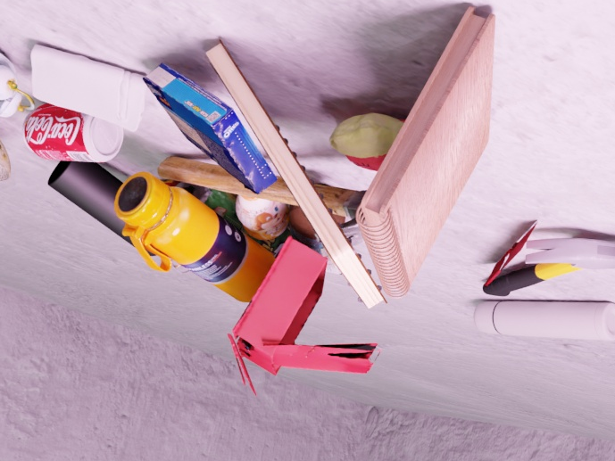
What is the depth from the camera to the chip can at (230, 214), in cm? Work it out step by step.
Edges: (171, 182), (276, 254)
Actual span parallel to the image plane ≈ 17.1 cm
Apparent span = √((276 - 171)² + (254 - 182)²) = 127 px
Focal length ≈ 820 px
Distance from the camera = focal length · actual span / apparent span = 820 · 17.1 / 127 = 110.4 cm
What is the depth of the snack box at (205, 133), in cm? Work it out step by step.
Edges: (148, 73), (277, 179)
Actual span parallel to the image plane ≈ 14.7 cm
Apparent span = √((277 - 148)² + (179 - 73)²) = 167 px
Distance from the camera = focal length · actual span / apparent span = 820 · 14.7 / 167 = 72.2 cm
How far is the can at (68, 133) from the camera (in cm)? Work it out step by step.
Edges: (23, 124), (119, 151)
Actual span parallel to the image plane ≈ 11.0 cm
Apparent span = √((119 - 23)² + (151 - 124)²) = 100 px
Distance from the camera = focal length · actual span / apparent span = 820 · 11.0 / 100 = 90.2 cm
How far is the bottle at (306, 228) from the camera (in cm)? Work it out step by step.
Edges: (287, 213), (327, 254)
Actual span parallel to the image plane ≈ 6.8 cm
Apparent span = √((327 - 287)² + (254 - 213)²) = 57 px
Distance from the camera = focal length · actual span / apparent span = 820 · 6.8 / 57 = 97.8 cm
